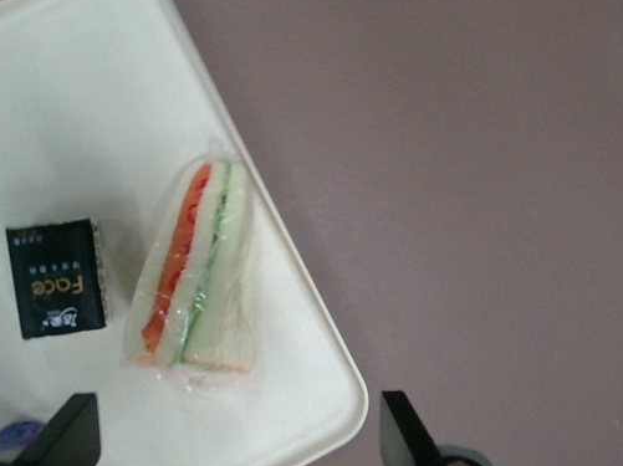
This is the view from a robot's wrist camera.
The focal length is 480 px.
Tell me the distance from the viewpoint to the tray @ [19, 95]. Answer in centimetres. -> Somewhere near 32.9 cm.
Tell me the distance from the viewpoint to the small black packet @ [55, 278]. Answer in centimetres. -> Somewhere near 30.5 cm.
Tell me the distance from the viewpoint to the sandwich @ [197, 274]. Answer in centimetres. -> Somewhere near 32.4 cm.
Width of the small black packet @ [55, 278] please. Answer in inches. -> Around 2.1 in, I'd say.
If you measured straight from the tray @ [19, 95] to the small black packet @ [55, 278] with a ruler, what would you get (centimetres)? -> Looks like 13.2 cm.
